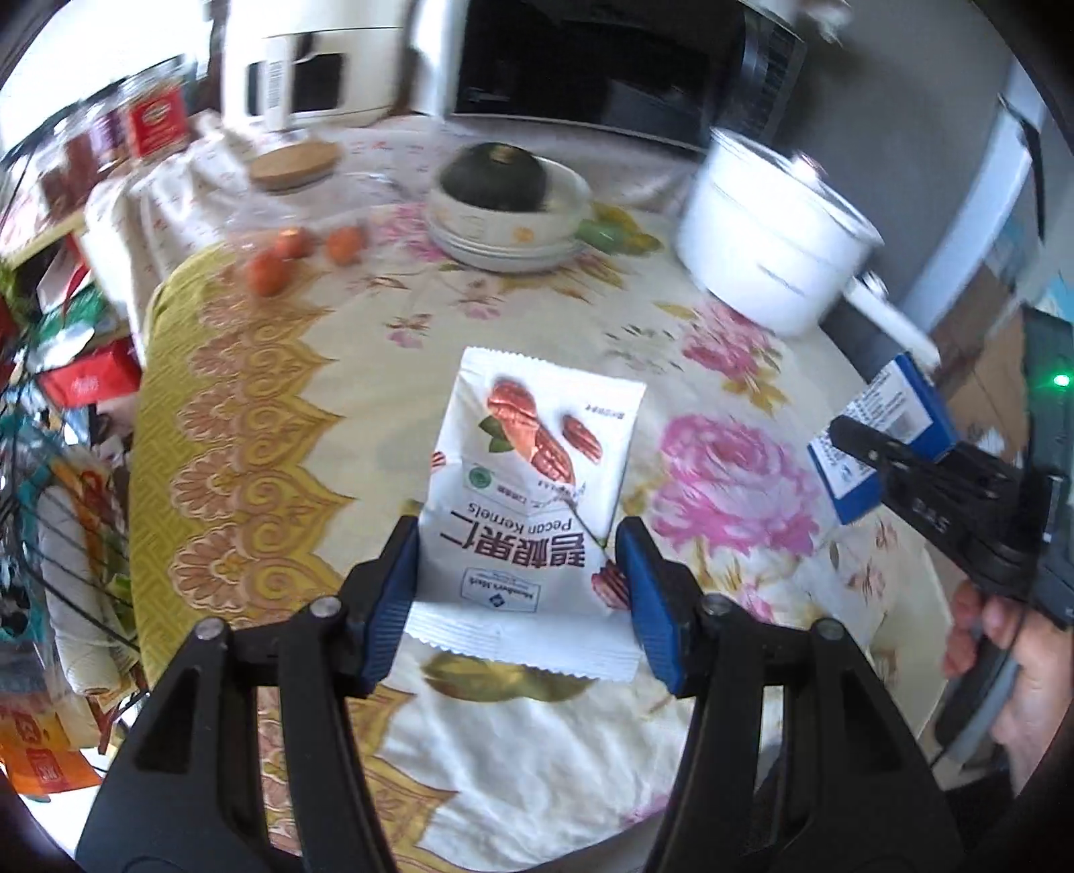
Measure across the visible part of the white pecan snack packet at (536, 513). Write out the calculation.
Real size ≈ 5.3 cm
Edge pixels: (425, 500), (613, 522)
Size in pixels = √((613 − 425)² + (522 − 500)²) = 189 px
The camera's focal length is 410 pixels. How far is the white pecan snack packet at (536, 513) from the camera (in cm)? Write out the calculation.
Depth = focal length × real size / size in pixels = 410 × 5.3 / 189 = 11.5 cm
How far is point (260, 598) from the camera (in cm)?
18.4
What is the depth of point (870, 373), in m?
0.483
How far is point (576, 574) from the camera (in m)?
0.101
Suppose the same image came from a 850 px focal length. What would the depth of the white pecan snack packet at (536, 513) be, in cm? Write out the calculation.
Depth = focal length × real size / size in pixels = 850 × 5.3 / 189 = 23.8 cm
